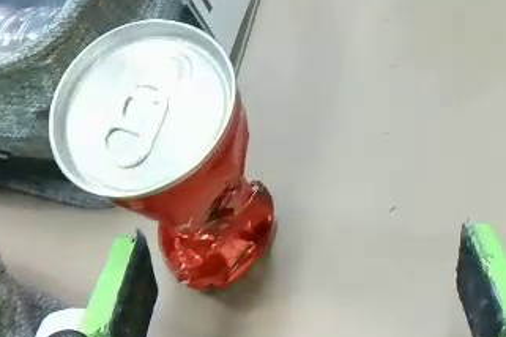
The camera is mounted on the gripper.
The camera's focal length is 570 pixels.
The crushed red can located at (150, 133) is roughly 4 cm across.
The crushed red can located at (150, 133) has a depth from the camera of 14 cm.
